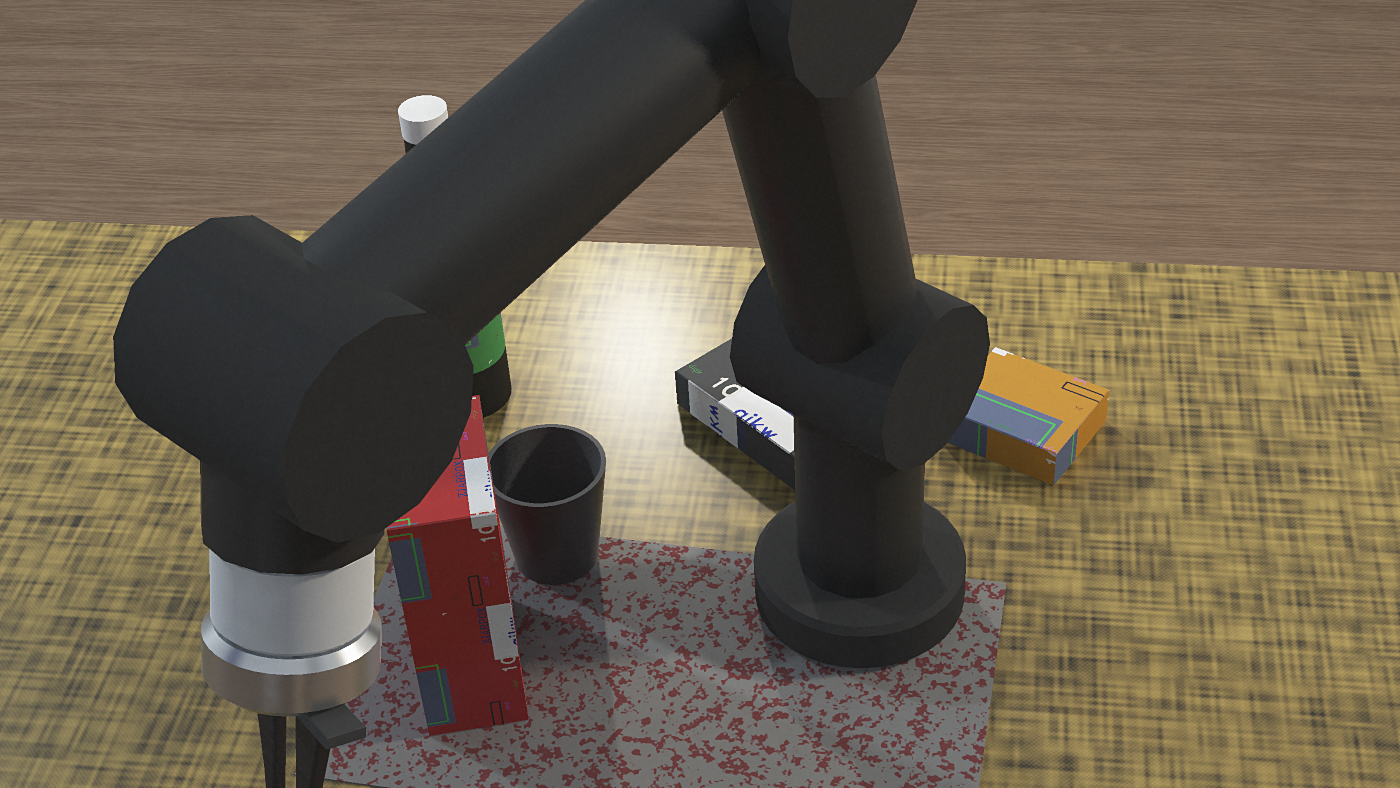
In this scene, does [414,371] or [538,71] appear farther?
[538,71]

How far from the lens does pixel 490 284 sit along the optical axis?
0.813 meters

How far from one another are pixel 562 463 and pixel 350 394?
512 millimetres

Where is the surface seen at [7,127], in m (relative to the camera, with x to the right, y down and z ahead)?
(-1.003, -0.386, 2.944)

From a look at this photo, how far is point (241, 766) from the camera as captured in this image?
1.163m

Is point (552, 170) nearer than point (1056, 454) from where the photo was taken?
Yes

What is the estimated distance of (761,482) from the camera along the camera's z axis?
1323 mm

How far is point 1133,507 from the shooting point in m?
1.288

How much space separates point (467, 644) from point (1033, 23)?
2.110 m

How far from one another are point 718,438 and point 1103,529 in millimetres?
260

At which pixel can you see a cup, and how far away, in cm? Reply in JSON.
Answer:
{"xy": [547, 477], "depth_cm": 127.5}

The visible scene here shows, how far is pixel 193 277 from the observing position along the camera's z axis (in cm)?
78.7

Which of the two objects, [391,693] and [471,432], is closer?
[471,432]

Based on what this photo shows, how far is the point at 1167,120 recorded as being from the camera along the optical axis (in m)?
2.807

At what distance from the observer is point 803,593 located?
3.921 ft

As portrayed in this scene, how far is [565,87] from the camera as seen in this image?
32.60 inches

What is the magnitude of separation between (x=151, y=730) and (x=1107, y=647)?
22.15 inches

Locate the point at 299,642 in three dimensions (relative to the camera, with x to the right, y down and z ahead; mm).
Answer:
(-162, 101, 824)
